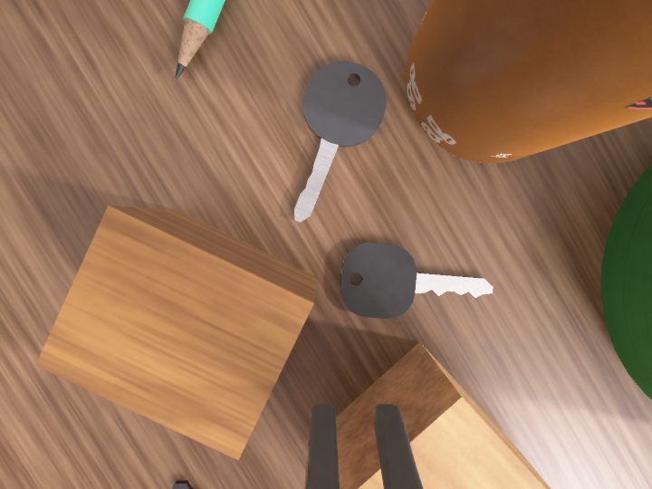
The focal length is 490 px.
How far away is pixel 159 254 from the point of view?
107mm

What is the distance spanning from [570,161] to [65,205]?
161 millimetres

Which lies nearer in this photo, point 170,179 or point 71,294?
point 71,294

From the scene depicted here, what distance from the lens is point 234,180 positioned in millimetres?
155

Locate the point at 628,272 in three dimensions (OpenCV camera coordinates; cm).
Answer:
(8.8, 0.8, 14.2)

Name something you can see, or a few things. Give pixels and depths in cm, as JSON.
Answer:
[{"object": "key", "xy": [395, 281], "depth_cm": 15.3}, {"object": "cube", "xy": [432, 431], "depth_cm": 10.9}, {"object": "block", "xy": [179, 324], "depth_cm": 10.8}]

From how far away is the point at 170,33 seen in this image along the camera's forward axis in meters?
0.153

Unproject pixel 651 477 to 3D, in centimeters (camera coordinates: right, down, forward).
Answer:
(10.7, 7.6, 16.0)

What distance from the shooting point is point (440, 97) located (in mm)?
119

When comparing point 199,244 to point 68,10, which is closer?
point 199,244

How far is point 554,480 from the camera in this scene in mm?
160

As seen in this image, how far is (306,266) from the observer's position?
0.156 m

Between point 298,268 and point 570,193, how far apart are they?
0.090 metres

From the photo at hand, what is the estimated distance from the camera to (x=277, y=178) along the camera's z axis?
0.508 ft

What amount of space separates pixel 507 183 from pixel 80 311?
0.126 m

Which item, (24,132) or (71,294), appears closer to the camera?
(71,294)

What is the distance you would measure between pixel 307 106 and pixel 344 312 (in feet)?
0.217

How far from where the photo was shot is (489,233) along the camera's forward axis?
0.511 ft
